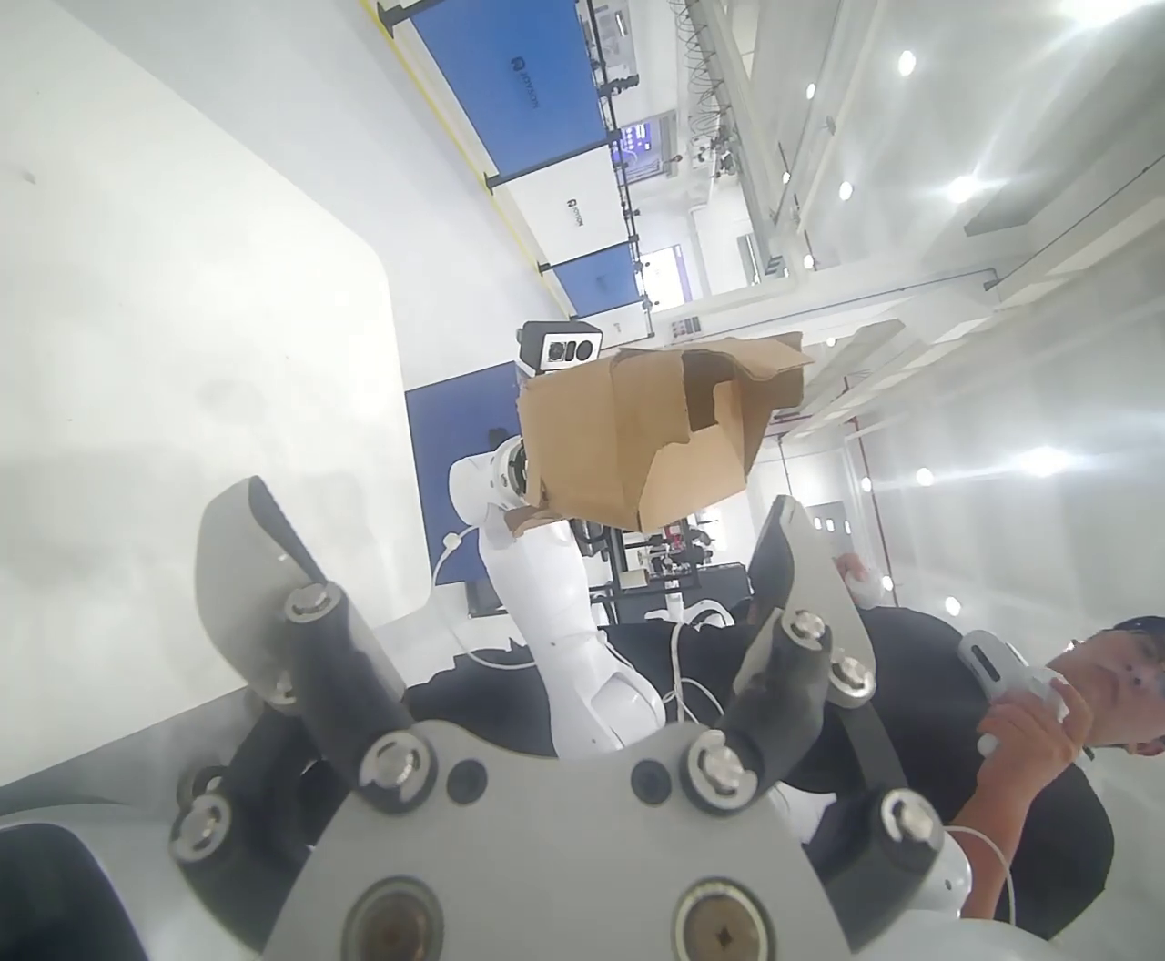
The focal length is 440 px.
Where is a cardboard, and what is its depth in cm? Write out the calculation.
Pixel: (633, 439)
Edges: (648, 351), (667, 523)
Apparent size = √((667 - 648)² + (523 - 351)²) = 173 px
Physical size ≈ 7.8 cm
Depth = focal length × physical size / apparent size = 440 × 7.8 / 173 = 19.8 cm
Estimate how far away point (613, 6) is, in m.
4.038
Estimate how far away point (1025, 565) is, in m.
4.144
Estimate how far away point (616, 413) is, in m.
0.188
